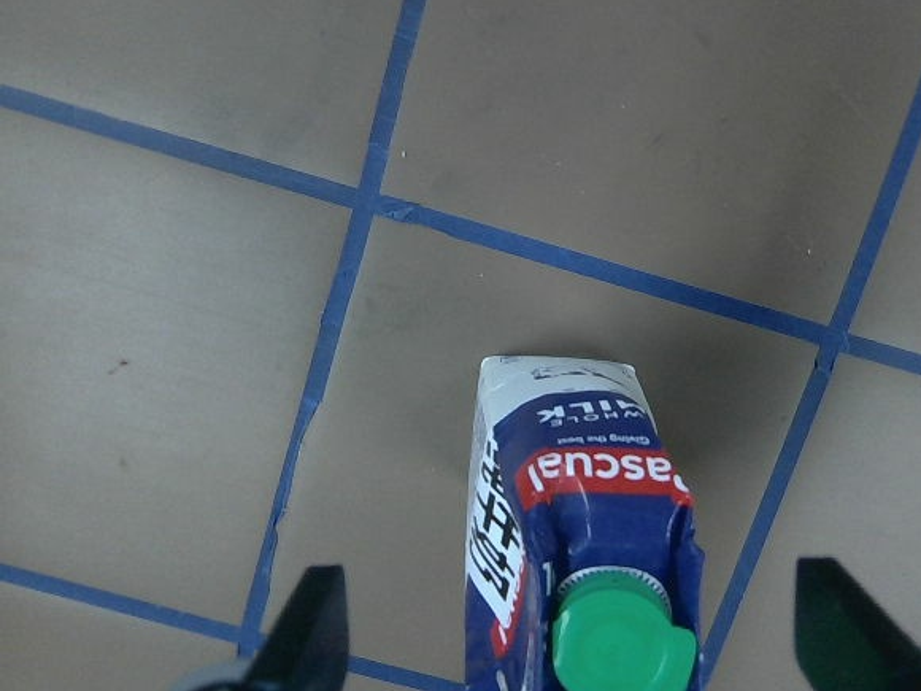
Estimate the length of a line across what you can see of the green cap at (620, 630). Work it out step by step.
Physical span ≈ 3.3 cm
Edges: (553, 630), (688, 630)
Span in the image = 688 - 553 = 135 px
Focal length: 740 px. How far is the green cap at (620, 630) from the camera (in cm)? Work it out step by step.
Depth = focal length * physical span / span in the image = 740 * 3.3 / 135 = 18.1 cm
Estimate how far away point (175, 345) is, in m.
0.358
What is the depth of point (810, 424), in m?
0.369
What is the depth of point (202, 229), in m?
0.348
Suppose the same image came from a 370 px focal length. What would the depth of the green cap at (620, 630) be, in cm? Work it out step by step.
Depth = focal length * physical span / span in the image = 370 * 3.3 / 135 = 9.0 cm
